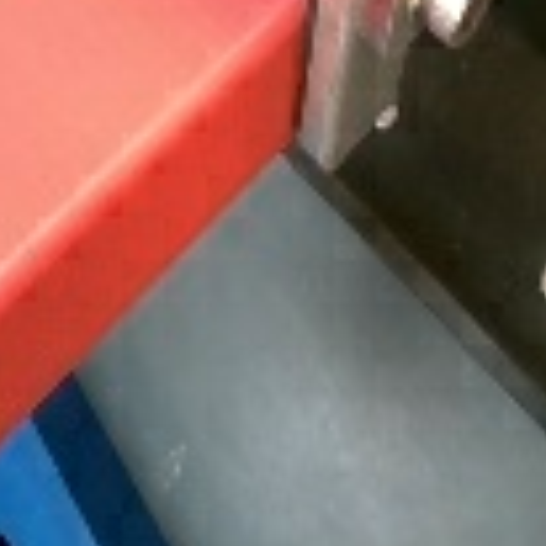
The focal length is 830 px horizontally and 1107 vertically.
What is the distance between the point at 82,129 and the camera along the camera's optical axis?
115 millimetres

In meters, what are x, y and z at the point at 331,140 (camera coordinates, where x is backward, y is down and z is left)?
(-0.138, -0.017, -0.009)

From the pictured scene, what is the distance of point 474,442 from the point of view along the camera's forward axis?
0.997 feet

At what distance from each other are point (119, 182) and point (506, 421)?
0.717ft

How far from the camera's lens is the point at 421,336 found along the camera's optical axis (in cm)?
31.1

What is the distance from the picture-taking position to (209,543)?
1.074ft

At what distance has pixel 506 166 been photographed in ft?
0.98

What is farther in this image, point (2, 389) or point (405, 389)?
point (405, 389)

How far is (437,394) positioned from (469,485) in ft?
0.08

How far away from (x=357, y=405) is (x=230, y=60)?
0.20 meters

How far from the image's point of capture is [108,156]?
4.47 inches

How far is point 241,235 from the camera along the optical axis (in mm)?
333

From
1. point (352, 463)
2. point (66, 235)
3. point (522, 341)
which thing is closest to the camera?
point (66, 235)

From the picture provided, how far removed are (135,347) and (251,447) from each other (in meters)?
0.06

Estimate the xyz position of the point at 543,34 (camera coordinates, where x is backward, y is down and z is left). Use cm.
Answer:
(-29.5, -6.3, -9.4)

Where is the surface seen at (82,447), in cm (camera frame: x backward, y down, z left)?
(-31.8, 5.0, 7.3)

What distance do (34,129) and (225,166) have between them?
3.3cm

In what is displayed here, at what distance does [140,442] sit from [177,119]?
0.765 feet

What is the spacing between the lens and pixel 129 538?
0.31 metres

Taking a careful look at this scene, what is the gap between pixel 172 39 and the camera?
0.408 ft

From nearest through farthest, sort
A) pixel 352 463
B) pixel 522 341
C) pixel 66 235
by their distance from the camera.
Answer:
pixel 66 235 < pixel 522 341 < pixel 352 463

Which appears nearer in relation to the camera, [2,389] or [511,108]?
[2,389]
